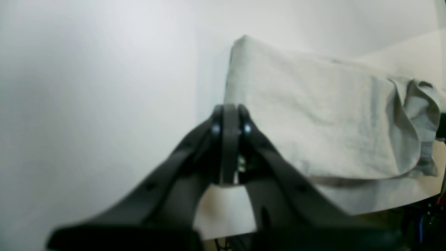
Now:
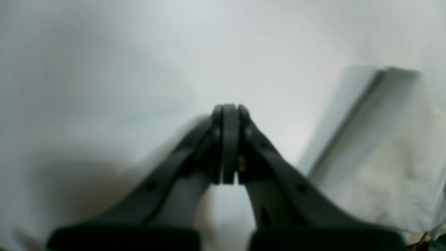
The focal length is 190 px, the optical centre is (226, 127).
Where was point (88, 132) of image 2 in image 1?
[28, 156]
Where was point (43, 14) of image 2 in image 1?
out of view
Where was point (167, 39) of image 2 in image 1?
[64, 79]
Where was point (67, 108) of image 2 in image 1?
[9, 144]
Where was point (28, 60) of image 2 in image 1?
out of view
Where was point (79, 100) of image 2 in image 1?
[16, 136]
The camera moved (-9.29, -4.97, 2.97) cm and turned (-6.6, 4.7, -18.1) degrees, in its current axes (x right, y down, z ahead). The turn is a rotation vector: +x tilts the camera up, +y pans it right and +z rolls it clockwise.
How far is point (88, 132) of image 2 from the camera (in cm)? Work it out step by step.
Match in image 1: (28, 156)
Lens distortion: small
Corrected for the turn = (28, 156) rotated by (6.6, -4.7, 18.1) degrees = (-5, 64)
Shift in x = -5 - 88 = -93 px
Pixels from centre = -5 - 226 = -231 px
Depth = (focal length × move right - pixels from centre × move ahead) / shift = (190 × (-9.29) - (-231) × 2.97) / (-93) = (-1765.1 - (-686.07)) / (-93) = -1079.03 / (-93) = 11.6 cm
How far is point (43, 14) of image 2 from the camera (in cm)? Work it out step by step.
Match in image 1: out of view, so can't triangulate
Depth by eye ≈ 8.7 cm
